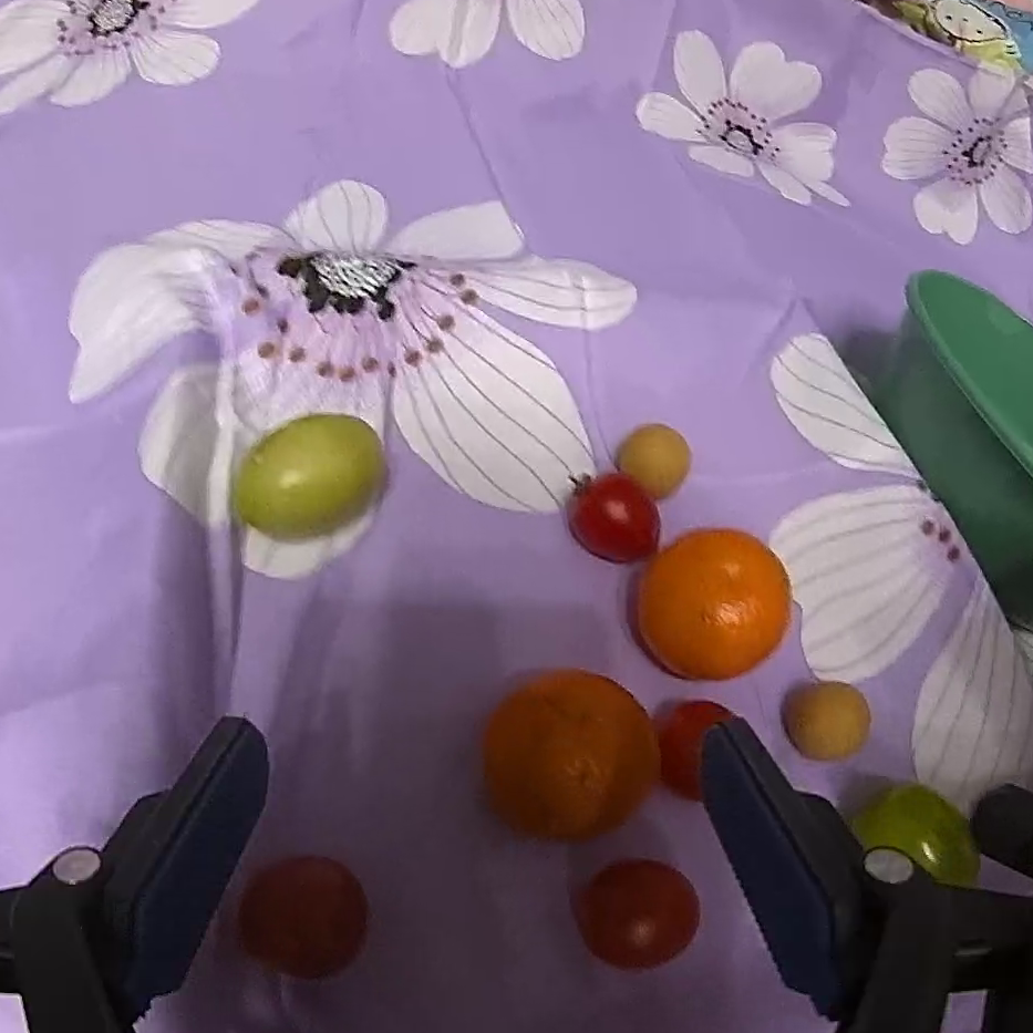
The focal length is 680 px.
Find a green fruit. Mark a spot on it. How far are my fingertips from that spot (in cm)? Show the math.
Where the fingertips would meet: pixel (493, 726), depth ≈ 13.1 cm
Green fruit: pixel (310, 478), depth ≈ 18.5 cm
Ahead = object depth - fingertip depth = 18.5 - 13.1 = 5.4 cm
Right of the fingertips ≈ -5.1 cm
Down from the fingertips ≈ -5.5 cm
Distance = √(ahead² + right² + down²) = √(5.4² + (-5.1)² + (-5.5)²) = 9.2 cm
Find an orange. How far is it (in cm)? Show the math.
Position in the image: (715, 598)
Edges: (713, 529), (713, 679)
Apparent span = 679 - 529 = 150 px
Physical span ≈ 4.3 cm
Distance from the camera = focal length · physical span / apparent span = 680 · 4.3 / 150 = 19.5 cm
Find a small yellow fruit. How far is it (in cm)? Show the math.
Position in the image: (654, 453)
Edges: (629, 434), (683, 480)
Apparent span = √((683 - 629)² + (480 - 434)²) = 71 px
Physical span ≈ 2.5 cm
Distance from the camera = focal length · physical span / apparent span = 680 · 2.5 / 71 = 23.9 cm
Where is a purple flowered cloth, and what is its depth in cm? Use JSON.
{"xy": [500, 168], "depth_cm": 38.6}
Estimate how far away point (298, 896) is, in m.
0.12
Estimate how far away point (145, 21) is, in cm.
37.8
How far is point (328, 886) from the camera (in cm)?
13.0
